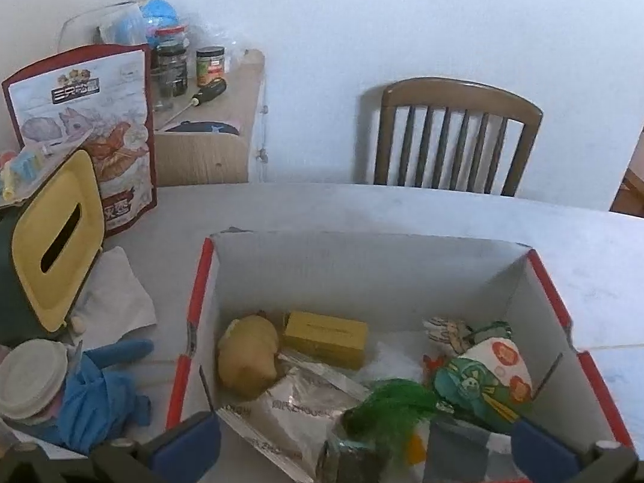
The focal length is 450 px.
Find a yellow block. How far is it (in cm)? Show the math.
Location: (336, 340)
Endpoints: (283, 332), (364, 346)
Size in pixels = sqrt((364 - 283)^2 + (346 - 332)^2) = 82 px
True size ≈ 6.5 cm
Depth = focal length * true size / size in pixels = 450 * 6.5 / 82 = 35.7 cm
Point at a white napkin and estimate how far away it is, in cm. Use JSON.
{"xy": [112, 305], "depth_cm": 39.1}
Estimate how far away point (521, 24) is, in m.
0.877
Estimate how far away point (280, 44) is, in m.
0.890
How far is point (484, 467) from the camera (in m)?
0.284
